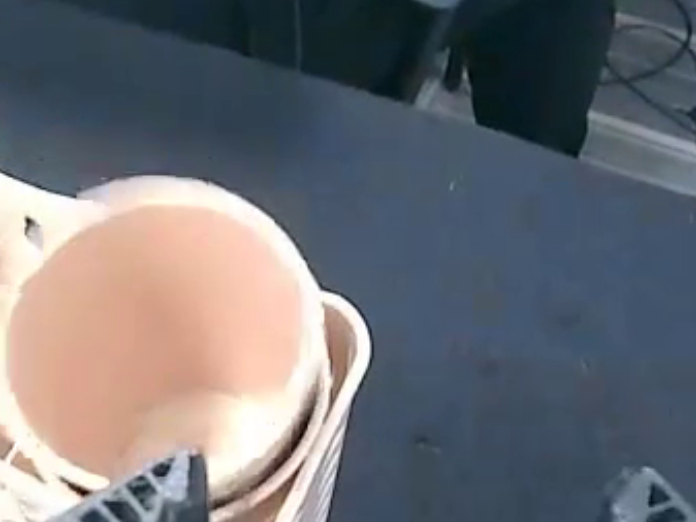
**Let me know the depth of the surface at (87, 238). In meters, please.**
That's 0.205 meters.

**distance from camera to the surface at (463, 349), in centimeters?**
40.1 centimeters from the camera.

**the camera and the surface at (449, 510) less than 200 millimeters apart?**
No.

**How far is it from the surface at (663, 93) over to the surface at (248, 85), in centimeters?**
I'd say 99.6 centimeters.

